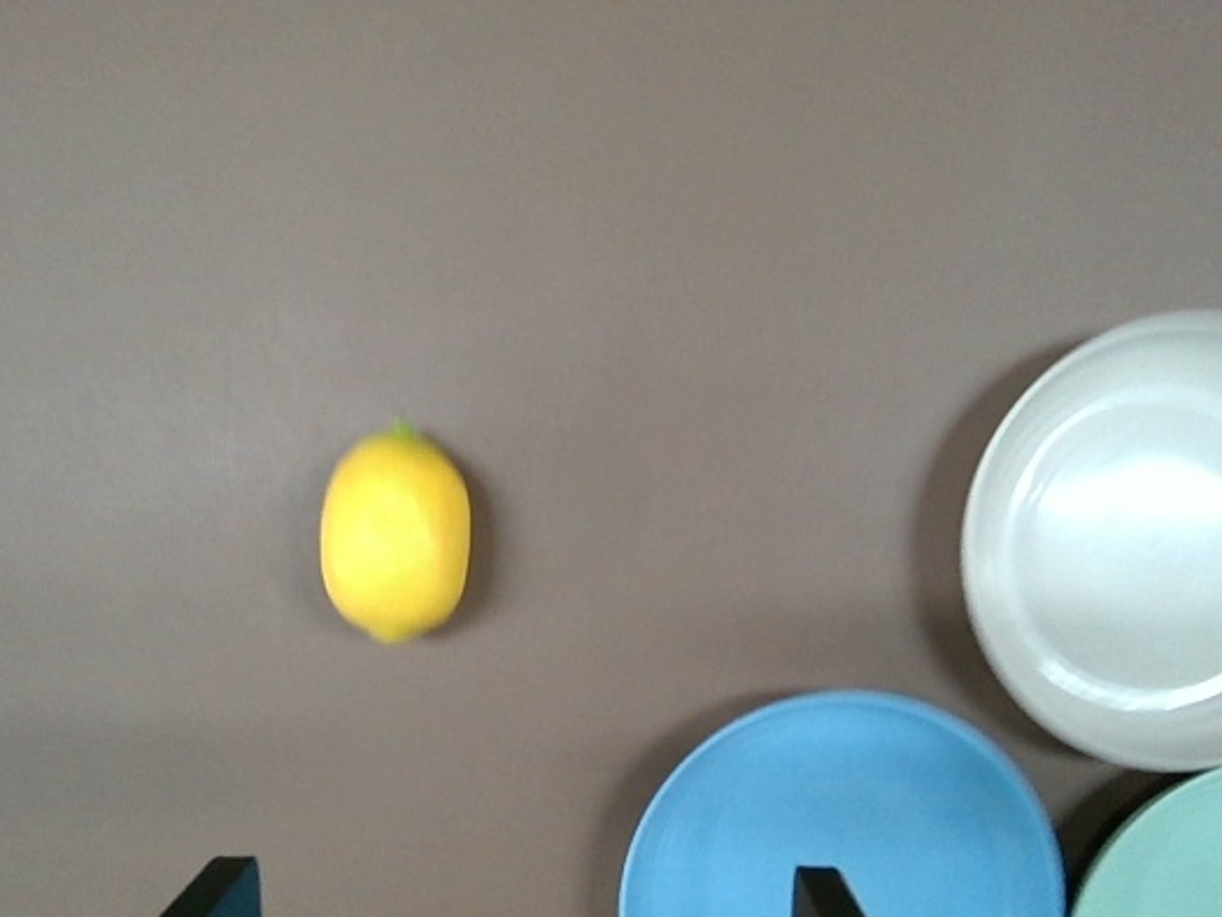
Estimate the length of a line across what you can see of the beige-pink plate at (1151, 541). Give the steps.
True span: about 19.9 cm
Opposite edges: (1140, 320), (1140, 766)
Span in the image = 766 - 320 = 446 px
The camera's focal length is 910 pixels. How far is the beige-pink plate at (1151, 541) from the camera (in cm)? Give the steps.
Depth = focal length * true span / span in the image = 910 * 19.9 / 446 = 40.6 cm
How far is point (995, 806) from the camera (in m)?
0.405
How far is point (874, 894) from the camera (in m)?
0.419
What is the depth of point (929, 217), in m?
0.412
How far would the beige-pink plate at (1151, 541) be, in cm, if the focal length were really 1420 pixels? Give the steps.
Depth = focal length * true span / span in the image = 1420 * 19.9 / 446 = 63.4 cm
